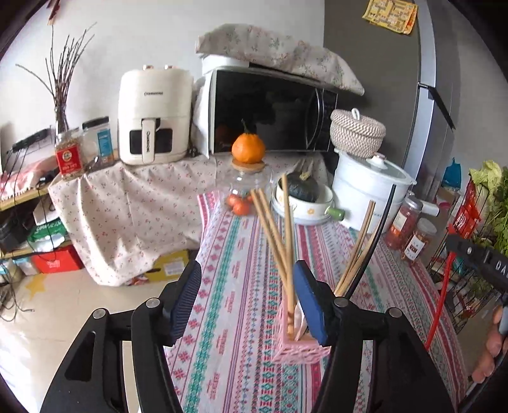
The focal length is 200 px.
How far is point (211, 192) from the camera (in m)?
0.622
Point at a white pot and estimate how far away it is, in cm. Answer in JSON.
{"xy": [360, 179], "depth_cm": 41.4}
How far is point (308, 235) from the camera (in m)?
0.458
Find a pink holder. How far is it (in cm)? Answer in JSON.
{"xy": [286, 350], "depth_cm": 17.9}
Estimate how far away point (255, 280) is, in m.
0.338
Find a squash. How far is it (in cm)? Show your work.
Position in the image: (247, 149)
Edges: (236, 139), (265, 150)
Size in pixels = sqrt((265 - 236)^2 + (150 - 139)^2) = 31 px
Physical size ≈ 7.4 cm
Distance = focal length * physical size / size in pixels = 200 * 7.4 / 31 = 47.7 cm
